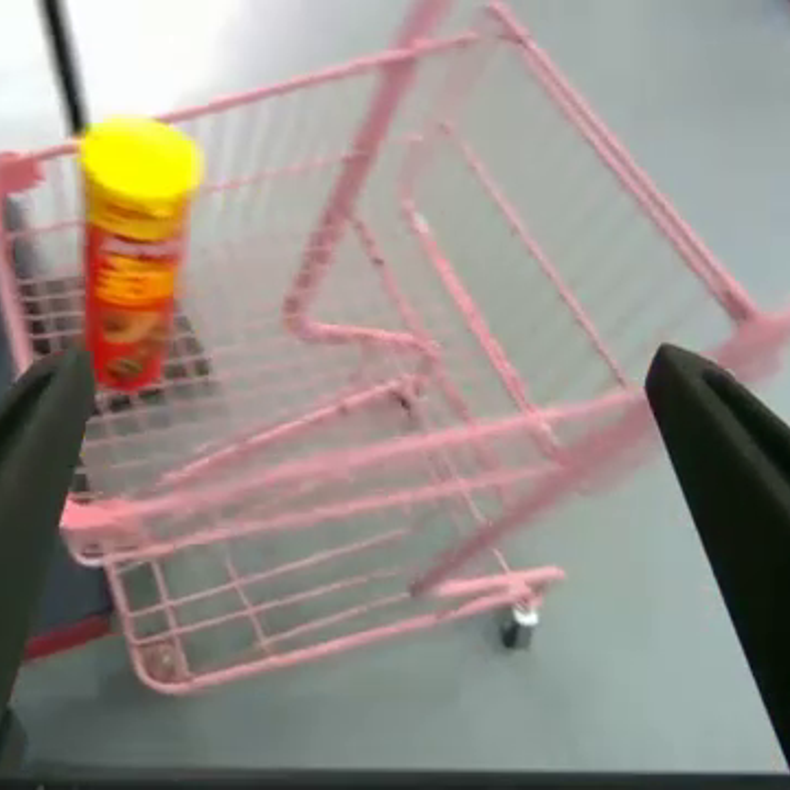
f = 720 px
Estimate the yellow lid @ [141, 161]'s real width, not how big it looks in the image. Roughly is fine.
7 cm
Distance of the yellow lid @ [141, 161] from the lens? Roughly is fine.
42 cm
